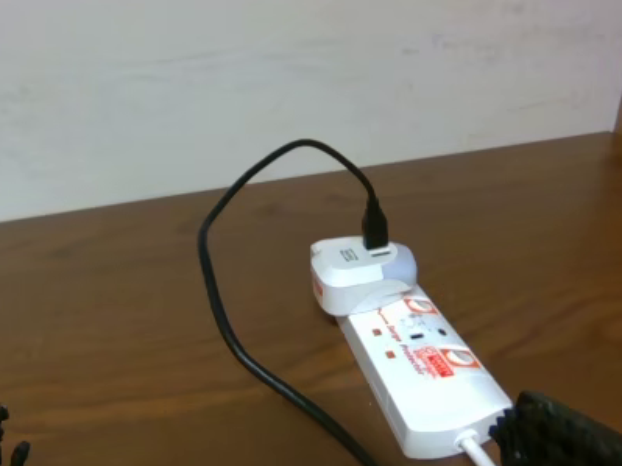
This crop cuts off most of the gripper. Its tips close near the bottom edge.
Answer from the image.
[INFO] left or right from the fingertips to the white adapter located at (364, 278): right
[INFO] end effector to the white adapter located at (364, 278) axial: 232 millimetres
